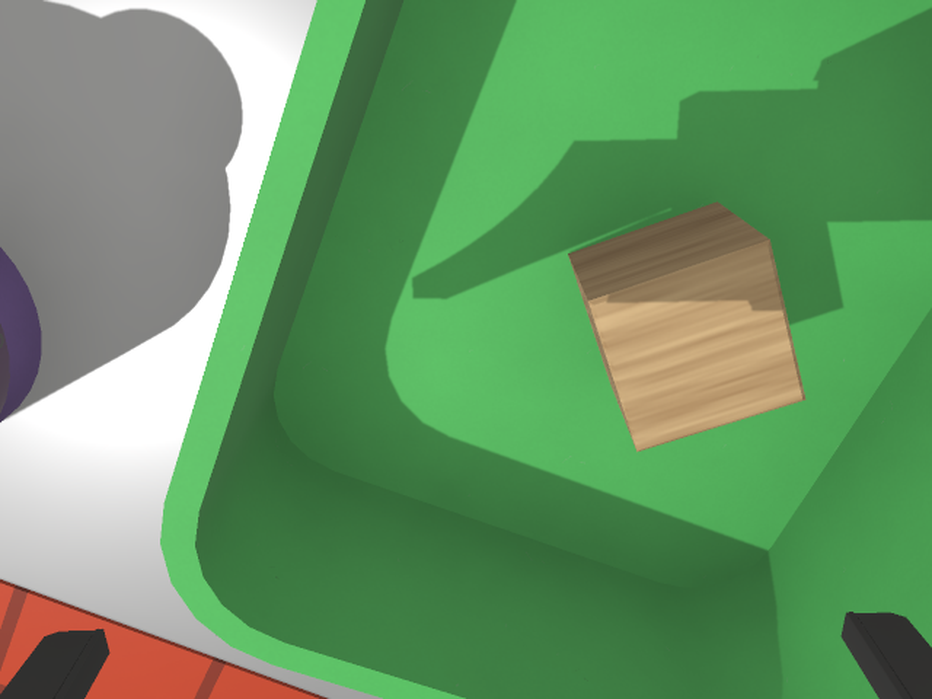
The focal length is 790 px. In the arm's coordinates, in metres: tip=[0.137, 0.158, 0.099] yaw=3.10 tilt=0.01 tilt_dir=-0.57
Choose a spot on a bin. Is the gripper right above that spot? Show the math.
Bin: pixel (482, 386)
Where the gripper would land: (471, 365)
Offset right in the picture ≈ 0.002 m
Offset up in the picture ≈ -0.006 m
Picture right, in the arm's axes = (cos(yaw), sin(yaw)) = (cos(3.10), sin(3.10)) = (-0.999, 0.042)
Picture up, in the arm's axes = (-sin(yaw), cos(yaw)) = (-0.042, -0.999)
Move = offset right × picture right + offset up × picture up = 0.002 × (-0.999, 0.042) + (-0.006) × (-0.042, -0.999) = (-0.002, 0.006) m
Target = tip + move = (0.137, 0.158) + (-0.002, 0.006) = (0.135, 0.164) m
Length of the move = √((-0.002)² + 0.006²) = 0.006 m
Lined up (within 0.02 m)? 0.006 < 0.02, so yes
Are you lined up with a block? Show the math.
Block: pixel (689, 324)
Where the gripper would land: (471, 365)
Offset right in the picture ≈ 0.042 m
Offset up in the picture ≈ 0.024 m
Picture right, in the arm's axes = (cos(yaw), sin(yaw)) = (cos(3.10), sin(3.10)) = (-0.999, 0.042)
Picture up, in the arm's axes = (-sin(yaw), cos(yaw)) = (-0.042, -0.999)
Move = offset right × picture right + offset up × picture up = 0.042 × (-0.999, 0.042) + 0.024 × (-0.042, -0.999) = (-0.043, -0.022) m
Target = tip + move = (0.137, 0.158) + (-0.043, -0.022) = (0.094, 0.136) m
Length of the move = √((-0.043)² + (-0.022)²) = 0.048 m
Lined up (within 0.02 m)? 0.048 ≥ 0.02, so no
